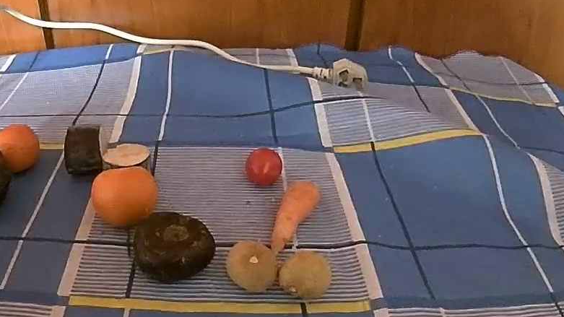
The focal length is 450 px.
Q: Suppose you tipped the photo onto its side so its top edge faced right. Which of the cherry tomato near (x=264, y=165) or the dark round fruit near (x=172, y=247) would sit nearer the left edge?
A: the dark round fruit
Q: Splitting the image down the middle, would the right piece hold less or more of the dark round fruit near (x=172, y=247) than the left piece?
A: less
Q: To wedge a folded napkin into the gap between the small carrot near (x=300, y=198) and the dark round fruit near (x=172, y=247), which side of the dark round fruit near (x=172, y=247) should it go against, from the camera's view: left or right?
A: right
